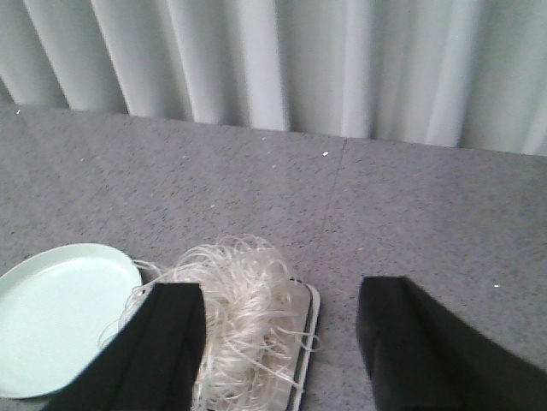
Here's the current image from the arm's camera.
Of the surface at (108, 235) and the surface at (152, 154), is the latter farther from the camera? yes
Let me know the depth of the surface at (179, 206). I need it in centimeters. 58
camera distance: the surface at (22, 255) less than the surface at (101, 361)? no
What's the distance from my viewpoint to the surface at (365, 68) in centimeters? 60
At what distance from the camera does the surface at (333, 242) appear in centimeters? 52
